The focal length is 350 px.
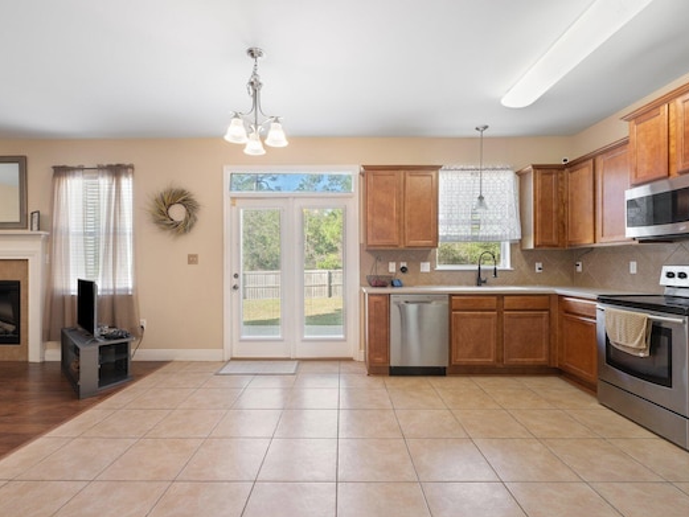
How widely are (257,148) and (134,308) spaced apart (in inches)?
111

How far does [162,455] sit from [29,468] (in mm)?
714

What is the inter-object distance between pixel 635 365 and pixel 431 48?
2.76 metres

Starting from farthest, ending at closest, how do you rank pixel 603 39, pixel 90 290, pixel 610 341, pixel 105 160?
pixel 105 160, pixel 90 290, pixel 610 341, pixel 603 39

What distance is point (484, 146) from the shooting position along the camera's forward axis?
437cm

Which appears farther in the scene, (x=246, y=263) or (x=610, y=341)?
(x=246, y=263)

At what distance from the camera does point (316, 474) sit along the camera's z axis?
1997mm

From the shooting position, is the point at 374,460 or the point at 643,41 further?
the point at 643,41

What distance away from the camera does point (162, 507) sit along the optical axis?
5.61 ft

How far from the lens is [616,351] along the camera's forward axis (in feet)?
9.20

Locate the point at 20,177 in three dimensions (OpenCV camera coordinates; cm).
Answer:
(-398, -99, 425)

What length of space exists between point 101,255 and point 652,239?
5.52m

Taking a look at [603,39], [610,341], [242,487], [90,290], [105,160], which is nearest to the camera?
[242,487]

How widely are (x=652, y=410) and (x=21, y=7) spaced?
4877 millimetres

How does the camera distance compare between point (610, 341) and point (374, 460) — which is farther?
point (610, 341)

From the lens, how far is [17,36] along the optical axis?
7.89ft

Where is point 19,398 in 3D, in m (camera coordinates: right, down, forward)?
(-2.87, 1.24, 3.04)

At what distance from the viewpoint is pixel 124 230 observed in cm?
421

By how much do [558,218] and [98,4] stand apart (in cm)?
444

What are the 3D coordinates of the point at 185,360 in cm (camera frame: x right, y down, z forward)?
(-193, 124, 425)

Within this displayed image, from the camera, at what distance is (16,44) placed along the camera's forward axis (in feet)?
8.17

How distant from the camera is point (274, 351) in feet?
14.1

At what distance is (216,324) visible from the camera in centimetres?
429
